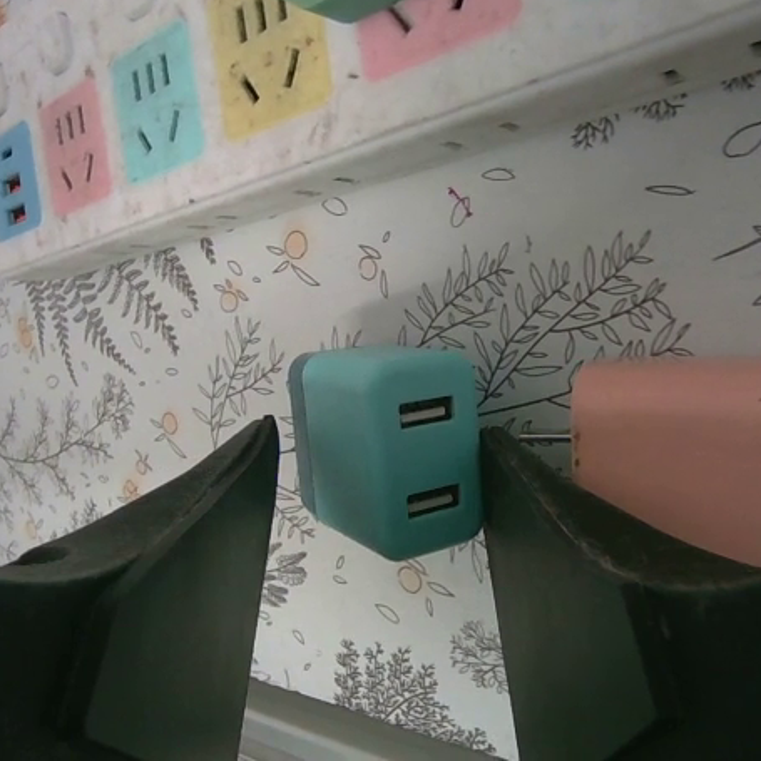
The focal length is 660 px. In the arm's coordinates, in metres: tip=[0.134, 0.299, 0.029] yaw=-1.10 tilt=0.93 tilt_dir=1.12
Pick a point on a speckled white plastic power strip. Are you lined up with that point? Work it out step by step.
Speckled white plastic power strip: at (398, 111)
Going straight down, the gripper lands at: (377, 441)
Offset right in the image ≈ 0.013 m
Offset up in the image ≈ 0.069 m
Image right, in the arm's axes = (cos(yaw), sin(yaw)) = (cos(-1.10), sin(-1.10)) = (0.454, -0.891)
Image up, in the arm's axes = (-sin(yaw), cos(yaw)) = (0.891, 0.454)
Move = offset right × image right + offset up × image up = 0.013 × (0.454, -0.891) + 0.069 × (0.891, 0.454) = (0.067, 0.020) m
Target = tip + move = (0.134, 0.299) + (0.067, 0.020) = (0.201, 0.319) m
Distance to move = √(0.067² + 0.020²) = 0.070 m
Lined up (within 0.02 m)? 0.070 ≥ 0.02, so no
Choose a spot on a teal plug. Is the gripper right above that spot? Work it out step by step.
Teal plug: at (398, 444)
Going straight down, the gripper lands at: (377, 441)
Offset right in the image ≈ 0.018 m
Offset up in the image ≈ 0.007 m
Image right, in the arm's axes = (cos(yaw), sin(yaw)) = (cos(-1.10), sin(-1.10)) = (0.454, -0.891)
Image up, in the arm's axes = (-sin(yaw), cos(yaw)) = (0.891, 0.454)
Move = offset right × image right + offset up × image up = 0.018 × (0.454, -0.891) + 0.007 × (0.891, 0.454) = (0.014, -0.013) m
Target = tip + move = (0.134, 0.299) + (0.014, -0.013) = (0.148, 0.286) m
Distance to move = √(0.014² + (-0.013)²) = 0.019 m
Lined up (within 0.02 m)? 0.019 < 0.02, so yes
